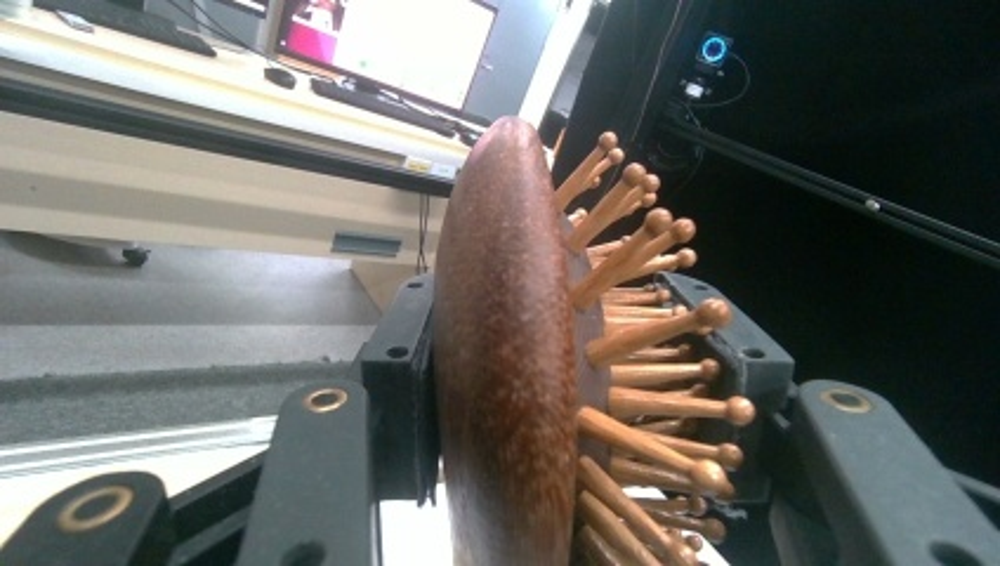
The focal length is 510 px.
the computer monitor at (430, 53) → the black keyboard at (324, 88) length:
40 cm
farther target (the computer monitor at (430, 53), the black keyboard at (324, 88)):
the computer monitor
